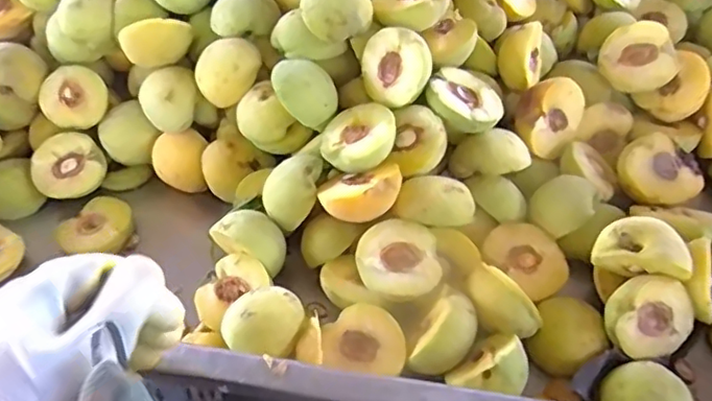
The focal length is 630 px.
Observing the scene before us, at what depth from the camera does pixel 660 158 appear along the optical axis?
505 mm

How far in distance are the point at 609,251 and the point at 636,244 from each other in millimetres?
17

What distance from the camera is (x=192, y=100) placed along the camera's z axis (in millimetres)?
524

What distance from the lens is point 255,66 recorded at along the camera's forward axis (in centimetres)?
50.9

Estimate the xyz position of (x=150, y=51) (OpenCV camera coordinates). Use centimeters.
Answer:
(-17.3, -12.6, 52.8)

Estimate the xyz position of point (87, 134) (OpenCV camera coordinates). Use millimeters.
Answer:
(-238, -59, 553)

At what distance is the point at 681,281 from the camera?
412 mm

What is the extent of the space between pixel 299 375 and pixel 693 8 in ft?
1.796

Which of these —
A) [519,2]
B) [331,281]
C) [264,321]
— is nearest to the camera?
[264,321]

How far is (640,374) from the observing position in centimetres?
39.3

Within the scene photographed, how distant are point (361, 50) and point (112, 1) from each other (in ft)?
0.731

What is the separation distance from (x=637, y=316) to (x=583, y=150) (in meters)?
0.158

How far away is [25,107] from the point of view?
1.833ft

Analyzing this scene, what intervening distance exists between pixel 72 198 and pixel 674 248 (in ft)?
1.549

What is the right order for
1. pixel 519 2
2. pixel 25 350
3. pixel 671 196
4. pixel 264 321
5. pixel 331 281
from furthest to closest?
pixel 519 2 > pixel 671 196 > pixel 331 281 > pixel 264 321 > pixel 25 350

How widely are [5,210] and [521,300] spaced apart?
44.3cm

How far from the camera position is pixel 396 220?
0.451 meters

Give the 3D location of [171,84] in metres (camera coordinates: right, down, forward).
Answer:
(-0.151, -0.096, 0.514)

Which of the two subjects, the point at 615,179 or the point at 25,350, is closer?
the point at 25,350

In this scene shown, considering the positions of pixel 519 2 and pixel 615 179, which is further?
pixel 519 2

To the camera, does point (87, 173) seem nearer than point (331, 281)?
No

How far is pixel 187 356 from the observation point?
0.386m

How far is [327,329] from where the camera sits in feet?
1.379
